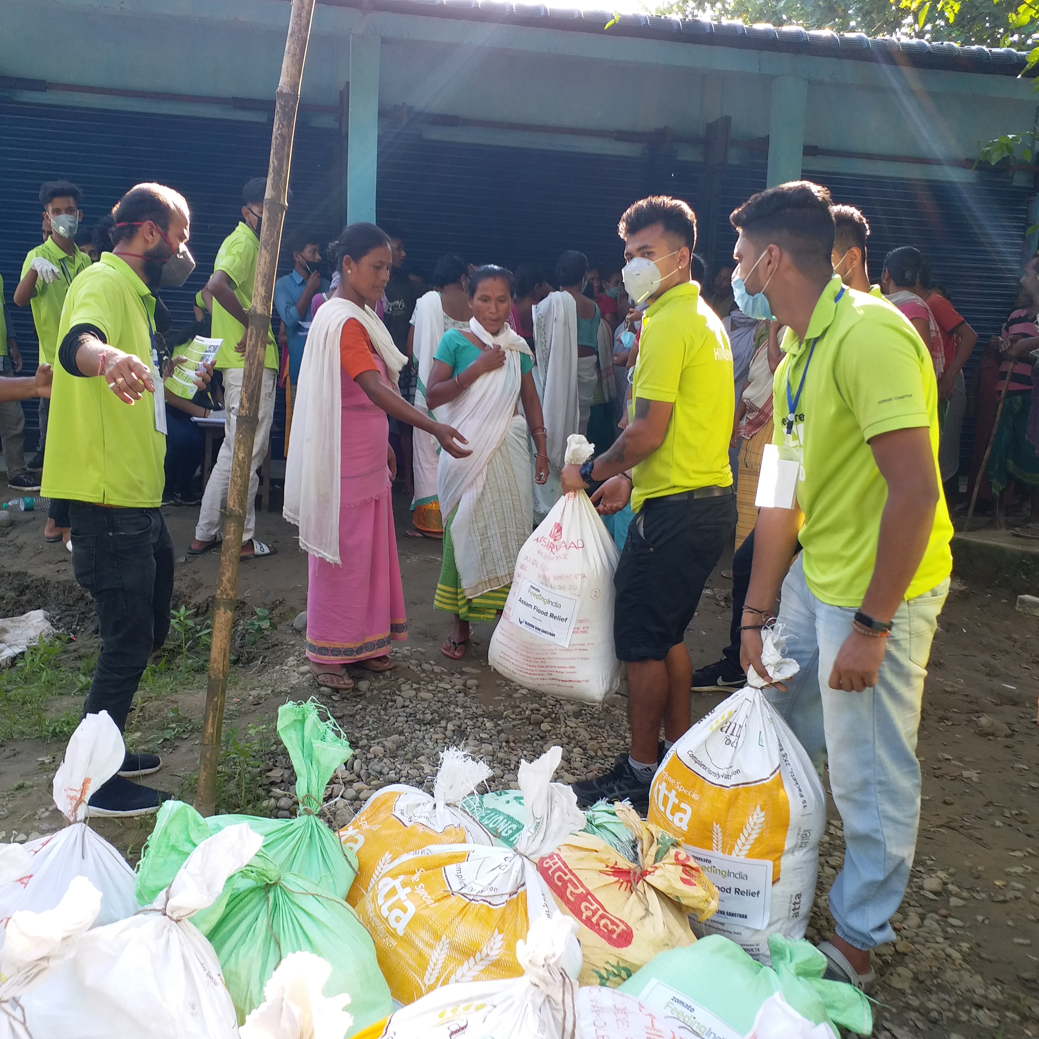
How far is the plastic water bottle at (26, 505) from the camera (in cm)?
630.1
